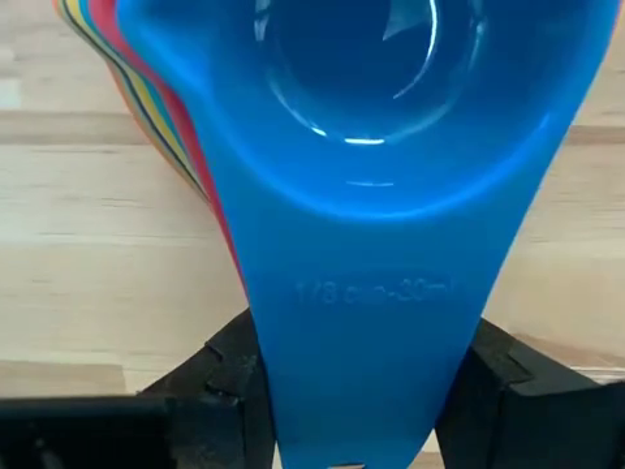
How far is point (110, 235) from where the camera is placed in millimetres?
145

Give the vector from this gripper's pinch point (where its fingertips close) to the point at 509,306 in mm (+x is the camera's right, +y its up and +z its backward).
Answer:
(63, -7, -45)

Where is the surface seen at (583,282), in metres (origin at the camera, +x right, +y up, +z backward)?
(0.097, -0.017, -0.151)

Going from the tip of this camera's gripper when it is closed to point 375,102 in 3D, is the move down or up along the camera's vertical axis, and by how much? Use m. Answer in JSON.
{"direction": "up", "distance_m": 0.040}

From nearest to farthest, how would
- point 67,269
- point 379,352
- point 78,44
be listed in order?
point 379,352
point 78,44
point 67,269

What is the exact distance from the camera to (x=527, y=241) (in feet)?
0.477

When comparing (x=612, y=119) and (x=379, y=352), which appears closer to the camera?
(x=379, y=352)

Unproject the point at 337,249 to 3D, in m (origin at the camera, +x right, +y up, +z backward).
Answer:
(0.004, -0.002, -0.063)

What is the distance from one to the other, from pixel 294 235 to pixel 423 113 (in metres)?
0.029

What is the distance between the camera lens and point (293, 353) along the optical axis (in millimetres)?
73

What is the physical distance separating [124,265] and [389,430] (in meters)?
0.108

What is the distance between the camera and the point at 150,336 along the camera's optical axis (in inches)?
6.25

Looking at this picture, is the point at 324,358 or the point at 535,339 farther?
the point at 535,339

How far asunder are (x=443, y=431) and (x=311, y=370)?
2.9cm

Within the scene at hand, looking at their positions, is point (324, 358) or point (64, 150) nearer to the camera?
point (324, 358)

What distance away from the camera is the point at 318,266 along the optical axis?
0.064 metres

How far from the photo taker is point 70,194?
14.0cm

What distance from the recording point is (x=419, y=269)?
6.5 centimetres

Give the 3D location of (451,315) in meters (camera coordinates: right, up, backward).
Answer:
(0.023, -0.013, -0.069)

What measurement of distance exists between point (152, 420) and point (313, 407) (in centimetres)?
5.1

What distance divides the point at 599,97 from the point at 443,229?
10.5 cm

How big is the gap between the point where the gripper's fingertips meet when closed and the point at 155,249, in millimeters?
75

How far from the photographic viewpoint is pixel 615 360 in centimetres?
16.2

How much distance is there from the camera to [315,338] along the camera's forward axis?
7.1 cm

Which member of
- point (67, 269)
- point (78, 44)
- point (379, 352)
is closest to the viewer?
point (379, 352)

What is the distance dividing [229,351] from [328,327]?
1.7cm

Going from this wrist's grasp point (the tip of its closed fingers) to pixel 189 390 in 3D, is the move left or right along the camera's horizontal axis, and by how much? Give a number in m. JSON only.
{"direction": "left", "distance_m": 0.026}
